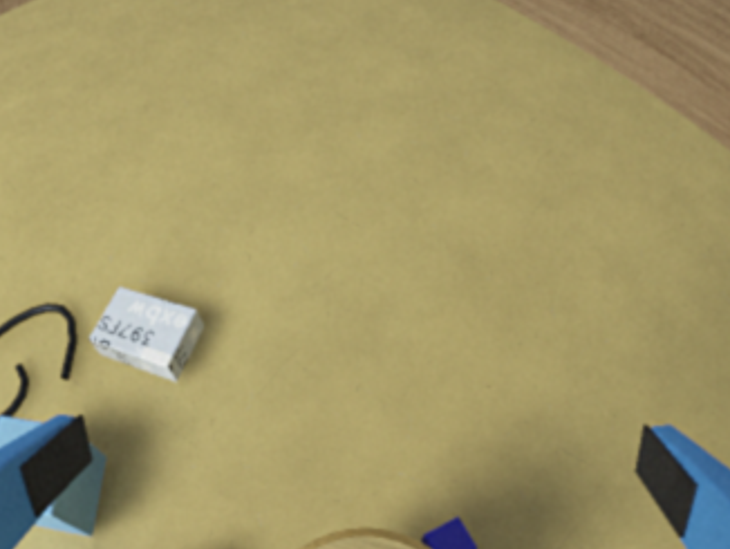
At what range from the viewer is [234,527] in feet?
0.945

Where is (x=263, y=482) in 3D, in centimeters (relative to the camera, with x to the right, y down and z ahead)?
(-5.9, 11.8, 30.4)

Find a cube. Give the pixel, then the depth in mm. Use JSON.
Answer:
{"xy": [451, 541], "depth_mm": 264}

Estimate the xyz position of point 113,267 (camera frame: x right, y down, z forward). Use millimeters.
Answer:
(-189, -4, 397)

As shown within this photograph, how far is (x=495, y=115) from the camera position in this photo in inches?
19.64

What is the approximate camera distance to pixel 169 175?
17.90 inches

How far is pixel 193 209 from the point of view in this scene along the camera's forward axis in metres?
0.431

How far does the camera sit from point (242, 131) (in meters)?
0.487

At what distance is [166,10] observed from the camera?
646mm

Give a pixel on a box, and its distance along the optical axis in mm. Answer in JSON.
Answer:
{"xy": [148, 332], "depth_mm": 339}

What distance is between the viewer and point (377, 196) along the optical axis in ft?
1.431

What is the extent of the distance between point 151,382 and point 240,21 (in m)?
0.457

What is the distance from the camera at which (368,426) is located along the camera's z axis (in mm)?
325

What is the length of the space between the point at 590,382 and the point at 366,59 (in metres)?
0.391
